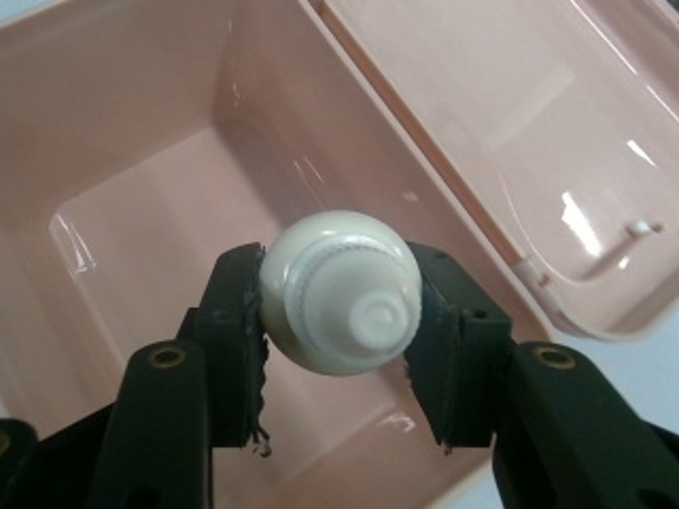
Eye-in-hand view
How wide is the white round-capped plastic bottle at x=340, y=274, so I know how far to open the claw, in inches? 1.1 in
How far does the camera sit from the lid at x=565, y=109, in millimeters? 218 mm
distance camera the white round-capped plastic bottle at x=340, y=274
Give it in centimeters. 7.9 cm
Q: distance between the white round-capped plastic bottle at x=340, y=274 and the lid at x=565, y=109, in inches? 7.8 in
